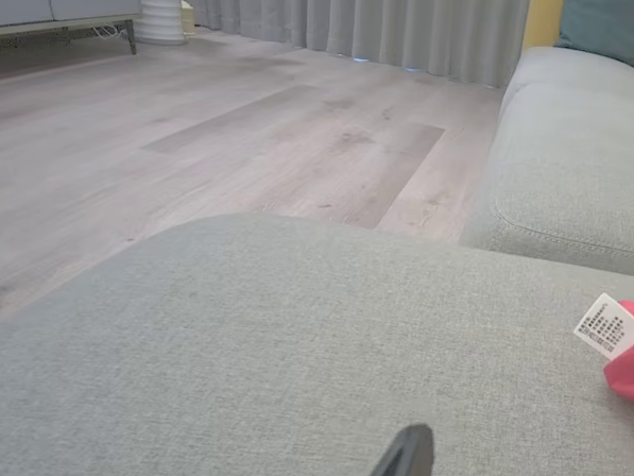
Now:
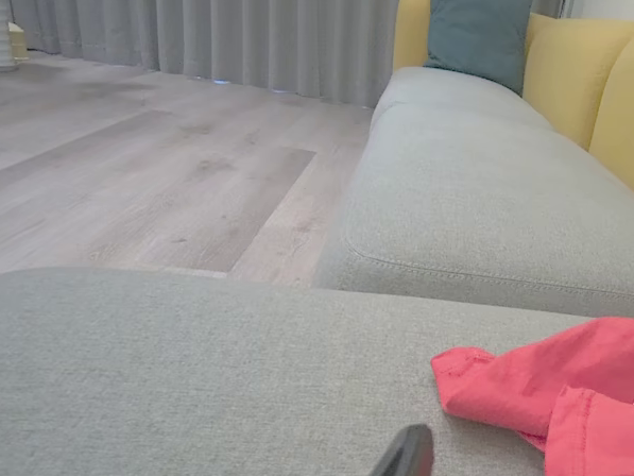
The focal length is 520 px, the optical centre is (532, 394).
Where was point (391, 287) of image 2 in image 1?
[535, 255]
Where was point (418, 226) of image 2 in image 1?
[564, 199]
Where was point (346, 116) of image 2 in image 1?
[473, 95]
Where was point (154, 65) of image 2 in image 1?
[302, 42]
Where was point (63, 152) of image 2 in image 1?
[226, 120]
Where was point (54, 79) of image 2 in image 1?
[217, 53]
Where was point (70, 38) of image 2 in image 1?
[231, 15]
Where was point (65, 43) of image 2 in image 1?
[226, 19]
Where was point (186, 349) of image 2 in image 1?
[388, 288]
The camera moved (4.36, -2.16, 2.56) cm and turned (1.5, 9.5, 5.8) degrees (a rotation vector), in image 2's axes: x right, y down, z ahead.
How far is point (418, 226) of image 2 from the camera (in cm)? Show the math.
In image 1: (564, 199)
Lens distortion: small
With the camera's turn undone = (564, 199) rotated by (-1.5, -9.5, -5.8) degrees = (459, 215)
Disparity in x = 459 - 418 = 41 px
Pixels from centre = 459 - 532 = -73 px
Depth = (focal length · move right - pixels from centre · move ahead) / disparity = (520 · 4.36 - (-73) · 2.56) / 41 = (2267.2 - (-186.88)) / 41 = 2454.08 / 41 = 59.9 cm
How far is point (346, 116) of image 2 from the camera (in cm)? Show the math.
In image 1: (473, 95)
Lens distortion: small
With the camera's turn undone = (473, 95) rotated by (-1.5, -9.5, -5.8) degrees = (354, 114)
Disparity in x = 354 - 346 = 8 px, too small to triangulate
Depth by eye ≈ 283.6 cm
